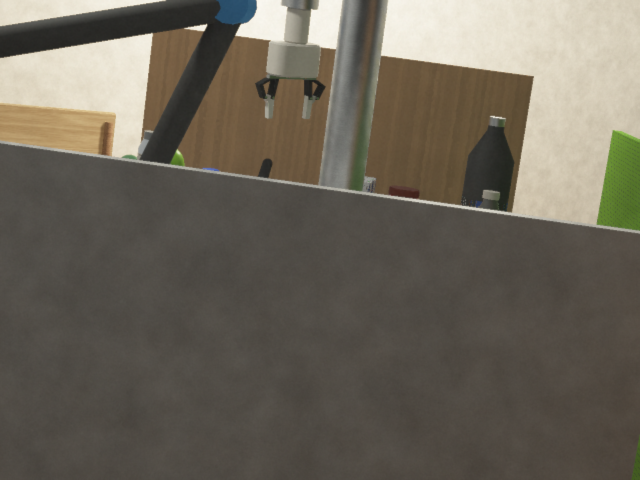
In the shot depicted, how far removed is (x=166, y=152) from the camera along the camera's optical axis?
6.395 ft

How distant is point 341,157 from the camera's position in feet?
6.04

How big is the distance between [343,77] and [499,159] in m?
0.60

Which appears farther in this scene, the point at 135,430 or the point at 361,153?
the point at 361,153

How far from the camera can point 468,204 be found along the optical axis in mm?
2369

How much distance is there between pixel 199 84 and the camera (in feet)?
6.31

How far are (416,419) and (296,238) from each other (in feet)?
0.72

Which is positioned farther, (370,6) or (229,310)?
(370,6)

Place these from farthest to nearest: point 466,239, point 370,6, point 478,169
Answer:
point 478,169, point 370,6, point 466,239

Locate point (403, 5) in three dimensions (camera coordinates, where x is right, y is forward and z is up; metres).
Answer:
(0.350, 5.295, 0.982)

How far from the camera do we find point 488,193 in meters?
2.25

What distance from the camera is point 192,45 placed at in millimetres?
2780

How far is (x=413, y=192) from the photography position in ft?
7.88

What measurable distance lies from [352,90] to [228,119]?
100.8 centimetres

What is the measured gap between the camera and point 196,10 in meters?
1.88

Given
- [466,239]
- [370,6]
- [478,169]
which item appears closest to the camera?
[466,239]

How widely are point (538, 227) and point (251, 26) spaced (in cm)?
385.4

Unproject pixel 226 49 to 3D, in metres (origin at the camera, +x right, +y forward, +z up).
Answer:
(-0.142, 1.923, 0.290)

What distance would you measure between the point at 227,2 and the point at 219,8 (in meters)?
0.01

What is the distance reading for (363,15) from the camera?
1.81 metres

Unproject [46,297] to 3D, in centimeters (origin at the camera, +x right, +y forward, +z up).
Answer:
(-27.8, 128.7, -5.9)

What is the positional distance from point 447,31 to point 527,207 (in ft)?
3.12
